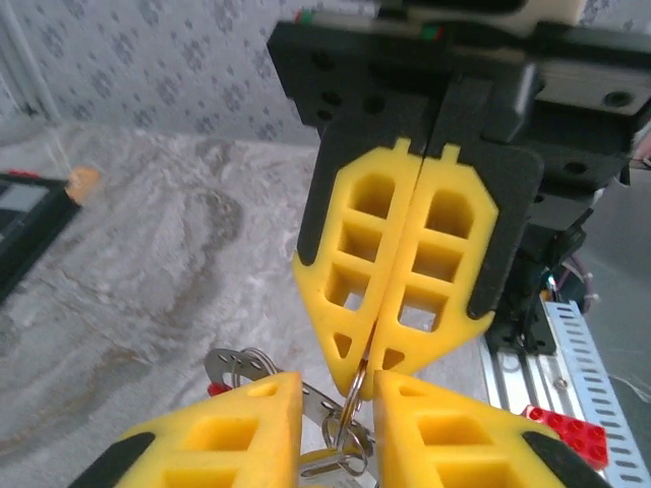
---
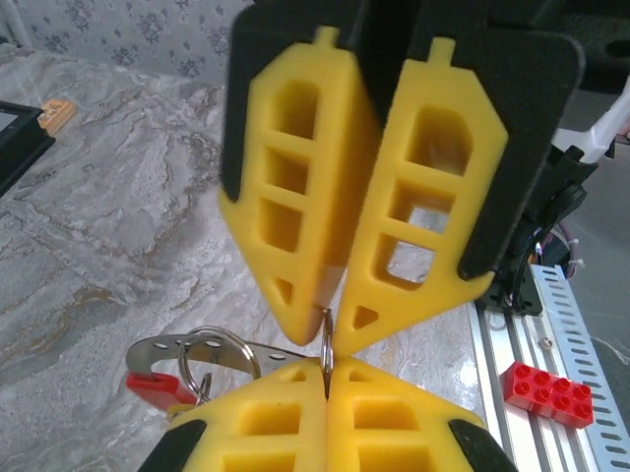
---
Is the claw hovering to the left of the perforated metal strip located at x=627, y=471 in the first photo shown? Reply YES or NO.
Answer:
YES
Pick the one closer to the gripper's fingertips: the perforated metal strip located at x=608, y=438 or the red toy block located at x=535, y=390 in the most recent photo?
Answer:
The red toy block
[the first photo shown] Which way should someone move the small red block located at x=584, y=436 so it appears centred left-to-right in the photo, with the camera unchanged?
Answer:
Left
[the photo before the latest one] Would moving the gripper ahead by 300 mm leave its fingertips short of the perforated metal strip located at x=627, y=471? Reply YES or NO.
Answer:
NO
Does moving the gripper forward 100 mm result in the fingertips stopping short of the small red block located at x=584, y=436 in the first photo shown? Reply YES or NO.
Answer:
YES
